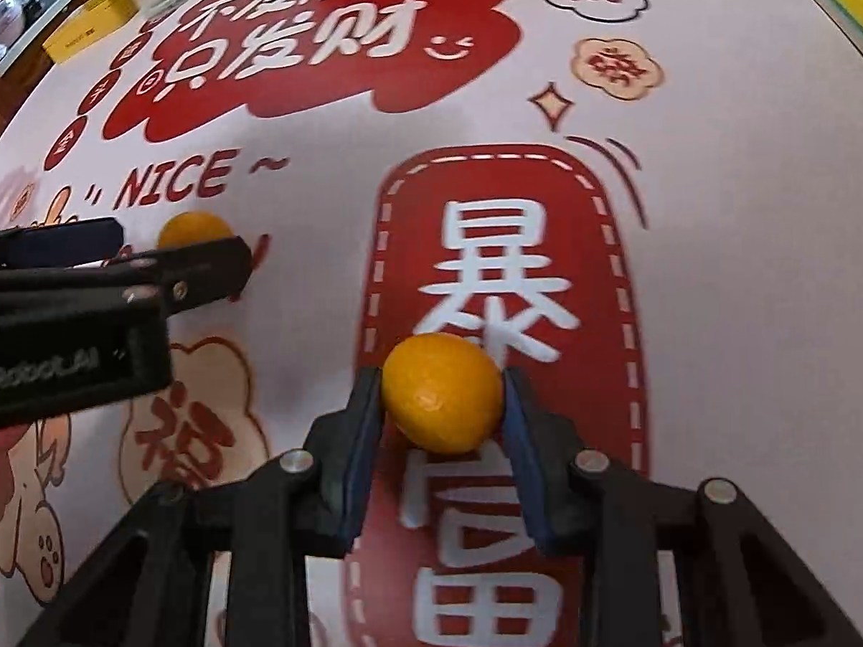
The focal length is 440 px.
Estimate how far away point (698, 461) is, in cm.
11.2
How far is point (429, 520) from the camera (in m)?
0.117
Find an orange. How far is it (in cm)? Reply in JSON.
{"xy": [442, 389], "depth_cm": 10.4}
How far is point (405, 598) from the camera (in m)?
0.105
